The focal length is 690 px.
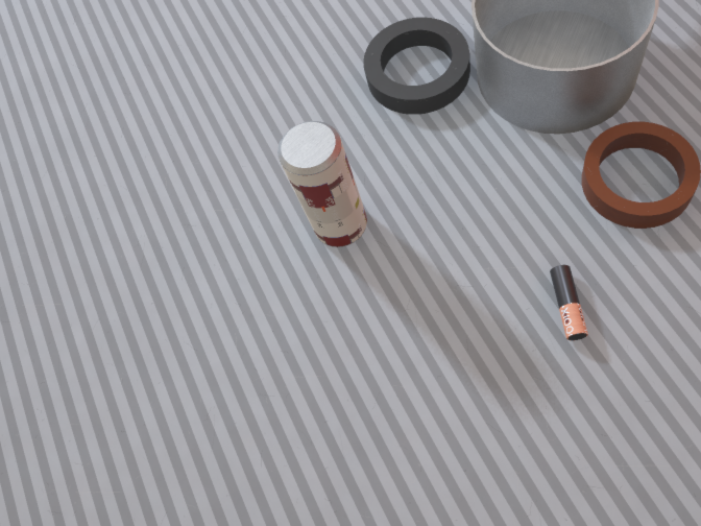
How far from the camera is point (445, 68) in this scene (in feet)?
2.44

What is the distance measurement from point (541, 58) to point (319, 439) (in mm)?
450

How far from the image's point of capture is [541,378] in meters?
0.58

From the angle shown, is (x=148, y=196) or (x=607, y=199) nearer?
(x=607, y=199)

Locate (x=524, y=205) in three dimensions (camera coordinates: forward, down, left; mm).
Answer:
(654, -55, -166)

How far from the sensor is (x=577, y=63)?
0.71 metres

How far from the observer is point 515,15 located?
74.4cm

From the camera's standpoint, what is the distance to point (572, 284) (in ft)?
1.95

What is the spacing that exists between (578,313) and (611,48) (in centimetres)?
30.9

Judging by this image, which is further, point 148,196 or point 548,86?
point 148,196

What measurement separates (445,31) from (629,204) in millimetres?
275

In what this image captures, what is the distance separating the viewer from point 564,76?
604mm

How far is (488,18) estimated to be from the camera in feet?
2.35

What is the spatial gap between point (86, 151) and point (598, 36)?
1.867 ft

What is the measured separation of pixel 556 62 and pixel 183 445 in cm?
52.7

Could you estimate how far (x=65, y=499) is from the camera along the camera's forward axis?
0.61 meters

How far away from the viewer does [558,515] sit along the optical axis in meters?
0.53

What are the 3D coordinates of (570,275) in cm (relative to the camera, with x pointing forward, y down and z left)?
(59.8, 1.1, -19.3)

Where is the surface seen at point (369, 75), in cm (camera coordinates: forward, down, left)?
(72.8, -19.6, -2.0)

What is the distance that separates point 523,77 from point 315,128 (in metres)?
0.20
